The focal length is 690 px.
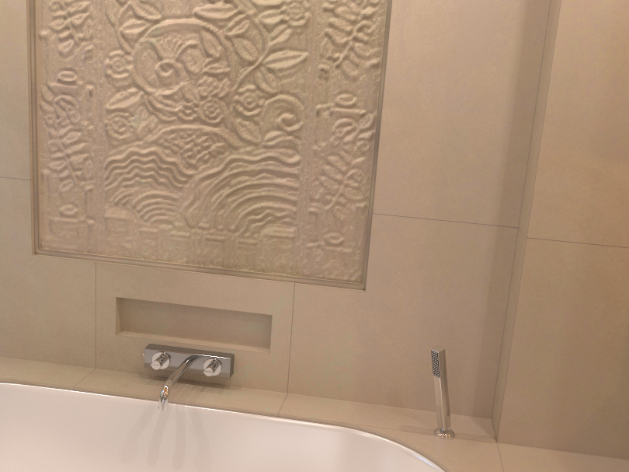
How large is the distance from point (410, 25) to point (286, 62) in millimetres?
367

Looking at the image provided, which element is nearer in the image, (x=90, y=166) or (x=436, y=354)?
(x=436, y=354)

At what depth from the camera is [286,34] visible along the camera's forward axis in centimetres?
200

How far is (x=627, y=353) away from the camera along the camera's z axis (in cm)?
184

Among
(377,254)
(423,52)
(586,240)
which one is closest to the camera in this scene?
(586,240)

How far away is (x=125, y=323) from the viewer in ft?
7.42

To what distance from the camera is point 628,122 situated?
1736mm

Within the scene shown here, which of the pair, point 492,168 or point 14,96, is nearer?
point 492,168

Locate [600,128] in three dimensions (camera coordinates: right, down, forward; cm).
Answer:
(73, -27, 175)

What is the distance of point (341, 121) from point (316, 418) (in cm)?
87

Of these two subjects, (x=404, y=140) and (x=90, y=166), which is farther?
(x=90, y=166)

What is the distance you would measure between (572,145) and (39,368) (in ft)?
5.75

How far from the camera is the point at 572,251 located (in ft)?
5.95

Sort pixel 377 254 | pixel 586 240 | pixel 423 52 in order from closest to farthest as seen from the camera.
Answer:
pixel 586 240 < pixel 423 52 < pixel 377 254

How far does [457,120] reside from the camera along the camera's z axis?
1944 mm

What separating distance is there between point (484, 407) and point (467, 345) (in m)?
0.20

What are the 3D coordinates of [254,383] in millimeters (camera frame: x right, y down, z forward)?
(-192, 471, 2190)

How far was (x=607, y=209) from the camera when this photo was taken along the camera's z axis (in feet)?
5.84

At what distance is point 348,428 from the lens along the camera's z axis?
6.56ft

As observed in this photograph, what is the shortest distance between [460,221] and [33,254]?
1347mm

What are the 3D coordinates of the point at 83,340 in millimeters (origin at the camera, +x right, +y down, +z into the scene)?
(-751, 342, 2251)

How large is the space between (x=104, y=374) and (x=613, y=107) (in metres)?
1.70

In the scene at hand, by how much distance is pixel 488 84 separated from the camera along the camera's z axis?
75.3 inches
